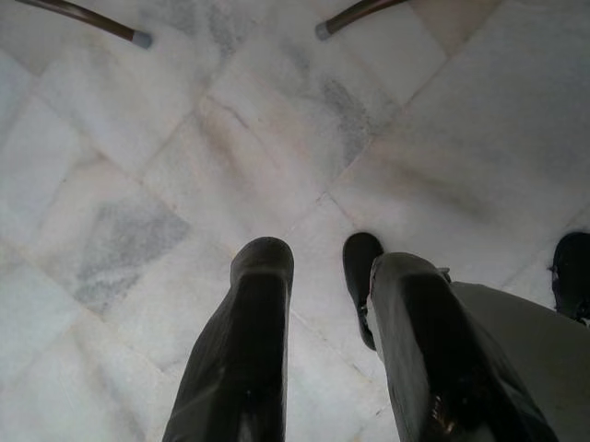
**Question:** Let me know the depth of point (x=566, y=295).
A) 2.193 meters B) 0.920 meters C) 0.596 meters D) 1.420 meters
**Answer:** C

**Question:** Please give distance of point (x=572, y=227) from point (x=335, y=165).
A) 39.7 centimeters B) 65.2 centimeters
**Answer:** A

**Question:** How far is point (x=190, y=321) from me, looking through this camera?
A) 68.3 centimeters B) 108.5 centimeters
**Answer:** A

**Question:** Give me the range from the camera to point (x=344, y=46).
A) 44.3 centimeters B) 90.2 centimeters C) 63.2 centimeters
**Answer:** C

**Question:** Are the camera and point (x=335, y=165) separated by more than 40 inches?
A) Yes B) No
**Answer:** B

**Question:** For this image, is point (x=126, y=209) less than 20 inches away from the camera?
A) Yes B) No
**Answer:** B

